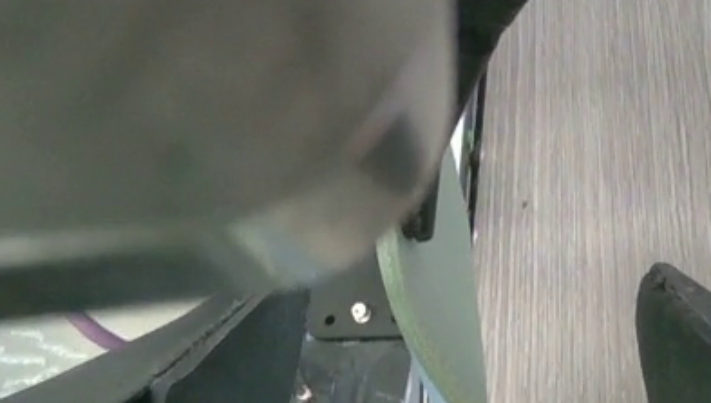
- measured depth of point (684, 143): 40.7 cm.
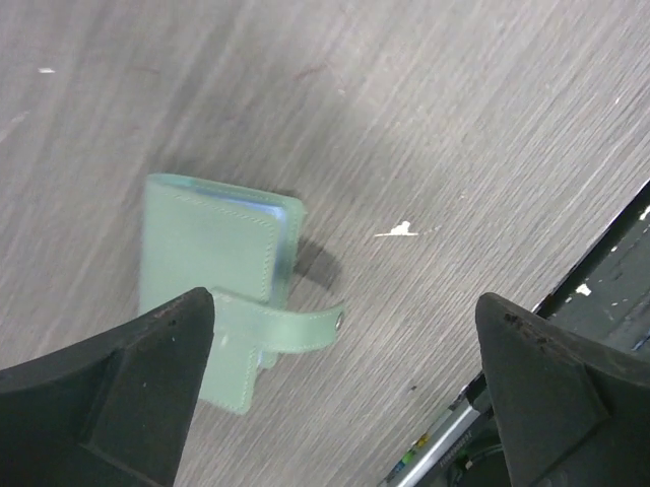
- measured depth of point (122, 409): 9.1 cm.
